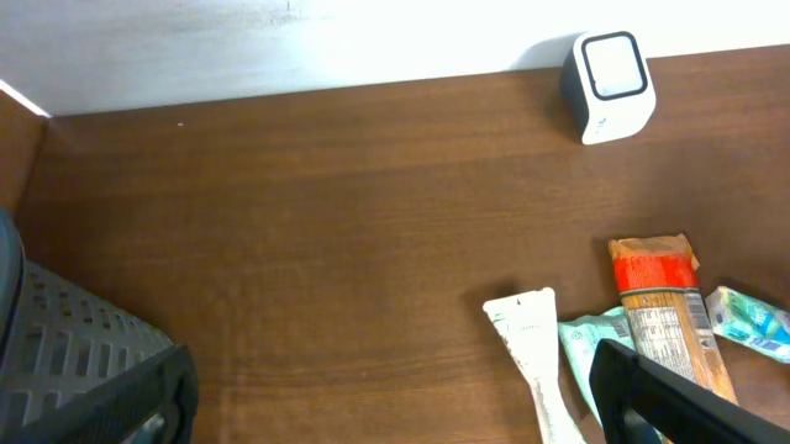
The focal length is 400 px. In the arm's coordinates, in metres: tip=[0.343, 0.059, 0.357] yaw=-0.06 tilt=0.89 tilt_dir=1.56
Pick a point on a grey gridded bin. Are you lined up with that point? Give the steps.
Grey gridded bin: pixel (75, 339)
Spot straight below the gripper: (411, 399)
Gap right in the picture: about -0.232 m
Gap up in the picture: about 0.030 m
Picture right, in the arm's axes = (cos(yaw), sin(yaw)) = (cos(-0.06), sin(-0.06)) = (0.998, -0.060)
Picture up, in the arm's axes = (-sin(yaw), cos(yaw)) = (0.060, 0.998)
Move = gap right * picture right + gap up * picture up = -0.232 * (0.998, -0.060) + 0.030 * (0.060, 0.998) = (-0.230, 0.044) m
Goal = tip + move = (0.343, 0.059) + (-0.230, 0.044) = (0.113, 0.103) m
Distance to move = sqrt((-0.230)^2 + 0.044^2) = 0.234 m
Lined up (within 0.02 m)? 0.234 >= 0.02, so no
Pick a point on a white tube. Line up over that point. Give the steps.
White tube: pixel (522, 313)
Spot straight below the gripper: (411, 399)
Gap right in the picture: about 0.121 m
Gap up in the picture: about 0.085 m
Picture right, in the arm's axes = (cos(yaw), sin(yaw)) = (cos(-0.06), sin(-0.06)) = (0.998, -0.060)
Picture up, in the arm's axes = (-sin(yaw), cos(yaw)) = (0.060, 0.998)
Move = gap right * picture right + gap up * picture up = 0.121 * (0.998, -0.060) + 0.085 * (0.060, 0.998) = (0.126, 0.078) m
Goal = tip + move = (0.343, 0.059) + (0.126, 0.078) = (0.469, 0.137) m
Distance to move = sqrt(0.126^2 + 0.078^2) = 0.148 m
Lined up before the move (within 0.02 m)? 0.148 >= 0.02, so no
